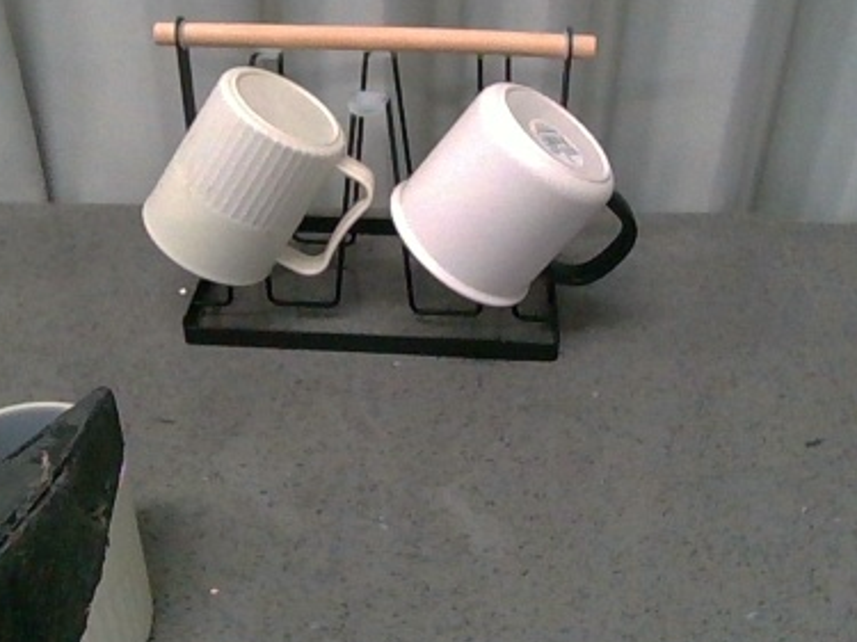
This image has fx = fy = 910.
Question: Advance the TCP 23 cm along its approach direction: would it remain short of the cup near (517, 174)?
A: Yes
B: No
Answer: A

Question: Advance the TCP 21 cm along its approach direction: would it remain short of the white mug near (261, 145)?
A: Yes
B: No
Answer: A

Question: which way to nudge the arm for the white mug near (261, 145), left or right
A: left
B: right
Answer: A

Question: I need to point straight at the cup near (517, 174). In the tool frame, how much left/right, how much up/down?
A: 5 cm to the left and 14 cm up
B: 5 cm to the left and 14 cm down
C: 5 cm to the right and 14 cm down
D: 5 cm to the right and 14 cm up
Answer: C

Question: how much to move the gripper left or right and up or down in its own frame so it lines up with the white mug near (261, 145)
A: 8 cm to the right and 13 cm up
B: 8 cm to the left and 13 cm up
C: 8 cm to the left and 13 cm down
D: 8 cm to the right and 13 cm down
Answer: C

